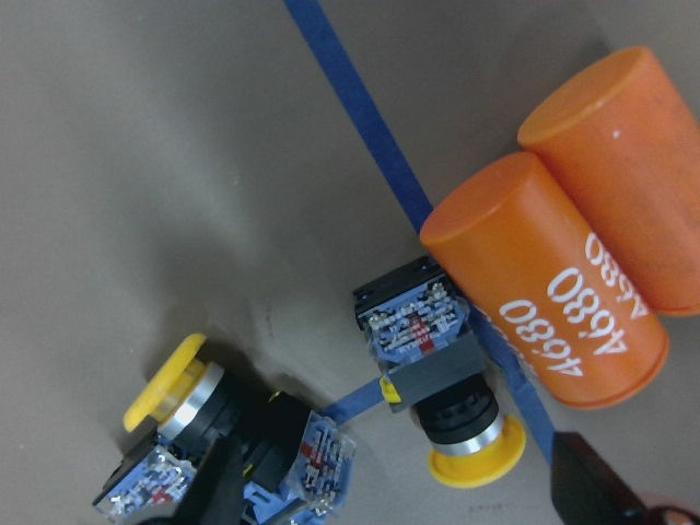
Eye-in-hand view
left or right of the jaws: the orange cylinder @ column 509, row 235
right
